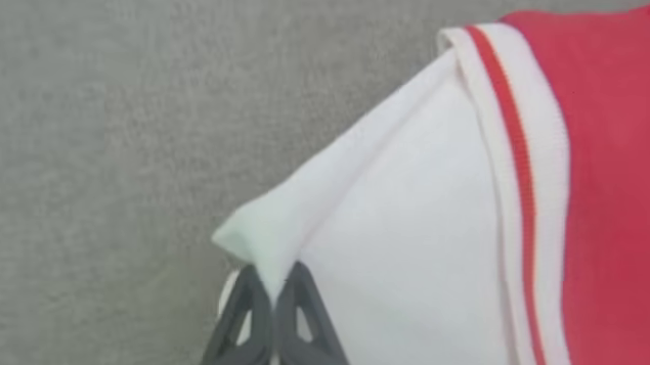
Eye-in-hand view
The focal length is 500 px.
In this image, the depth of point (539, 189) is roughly 7 in.
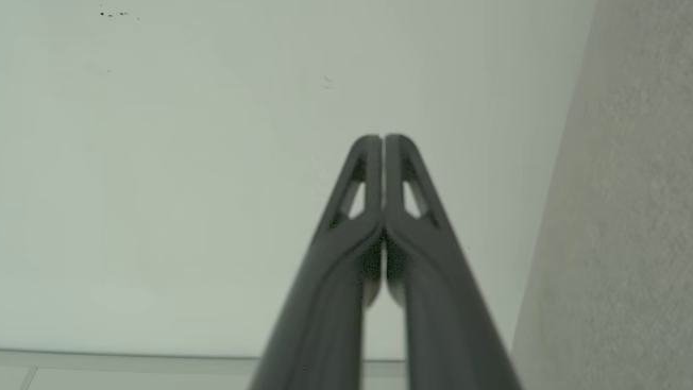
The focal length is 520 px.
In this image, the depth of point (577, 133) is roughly 15 in.
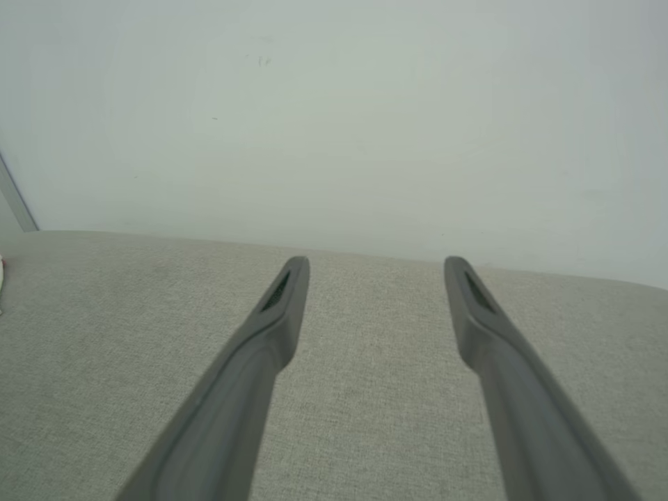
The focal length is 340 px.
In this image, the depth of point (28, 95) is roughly 27 in.
